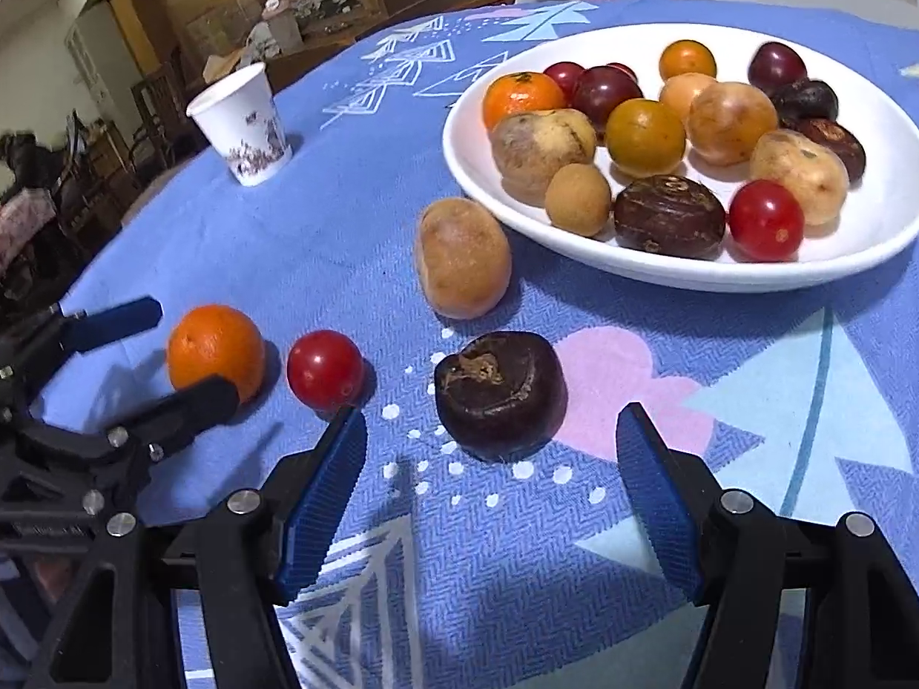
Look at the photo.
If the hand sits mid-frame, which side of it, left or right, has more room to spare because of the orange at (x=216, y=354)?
right
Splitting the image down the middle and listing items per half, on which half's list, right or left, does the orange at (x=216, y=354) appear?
left
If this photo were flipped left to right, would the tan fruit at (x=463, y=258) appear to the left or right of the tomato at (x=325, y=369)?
left
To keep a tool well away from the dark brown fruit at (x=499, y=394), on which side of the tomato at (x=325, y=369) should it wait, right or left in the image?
left
